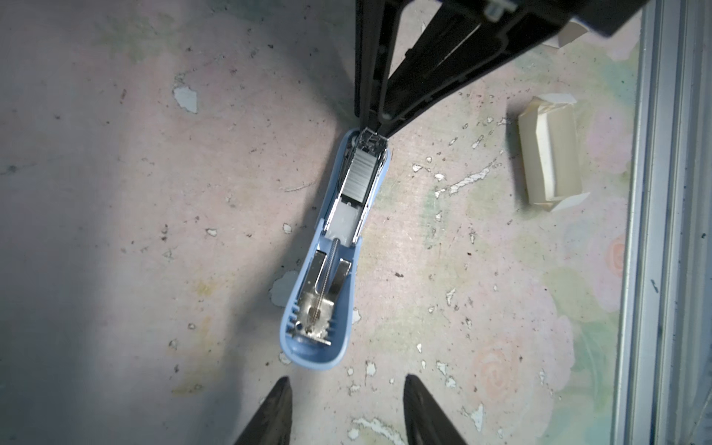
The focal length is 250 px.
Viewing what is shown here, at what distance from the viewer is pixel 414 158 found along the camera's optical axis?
5.83 inches

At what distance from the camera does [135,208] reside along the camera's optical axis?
115 millimetres

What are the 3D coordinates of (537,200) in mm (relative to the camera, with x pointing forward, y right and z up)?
(162, 124, 25)

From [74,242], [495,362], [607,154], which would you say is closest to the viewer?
[74,242]

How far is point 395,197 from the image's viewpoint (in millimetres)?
146

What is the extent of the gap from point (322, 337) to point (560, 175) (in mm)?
177

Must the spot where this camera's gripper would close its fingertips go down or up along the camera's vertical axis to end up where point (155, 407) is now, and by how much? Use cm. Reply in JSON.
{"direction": "down", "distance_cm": 2.2}

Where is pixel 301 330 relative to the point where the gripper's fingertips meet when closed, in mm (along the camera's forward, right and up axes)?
(10, -18, 16)

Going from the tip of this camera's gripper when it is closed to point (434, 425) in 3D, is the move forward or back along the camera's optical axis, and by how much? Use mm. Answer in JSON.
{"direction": "back", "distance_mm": 26}

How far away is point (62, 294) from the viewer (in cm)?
10.9

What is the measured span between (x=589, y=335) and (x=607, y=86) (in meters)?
0.172

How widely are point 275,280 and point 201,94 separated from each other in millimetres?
93

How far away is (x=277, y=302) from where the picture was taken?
0.427 feet

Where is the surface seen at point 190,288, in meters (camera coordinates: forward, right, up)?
(0.121, -0.075, -0.021)

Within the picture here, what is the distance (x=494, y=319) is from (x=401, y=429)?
87 millimetres

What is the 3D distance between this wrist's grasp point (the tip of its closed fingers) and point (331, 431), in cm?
6.4

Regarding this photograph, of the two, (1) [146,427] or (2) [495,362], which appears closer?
(1) [146,427]

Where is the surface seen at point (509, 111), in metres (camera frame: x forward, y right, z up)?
(0.164, 0.108, 0.080)

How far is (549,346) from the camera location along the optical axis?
0.573 ft

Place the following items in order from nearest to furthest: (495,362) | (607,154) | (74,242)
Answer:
1. (74,242)
2. (495,362)
3. (607,154)

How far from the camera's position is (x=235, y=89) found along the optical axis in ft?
0.408

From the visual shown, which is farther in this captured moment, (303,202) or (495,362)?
(495,362)

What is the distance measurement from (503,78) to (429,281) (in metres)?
0.133

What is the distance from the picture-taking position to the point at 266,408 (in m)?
0.077

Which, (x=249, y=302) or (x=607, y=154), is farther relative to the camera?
(x=607, y=154)

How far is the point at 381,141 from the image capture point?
0.421 ft

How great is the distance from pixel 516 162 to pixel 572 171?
34mm
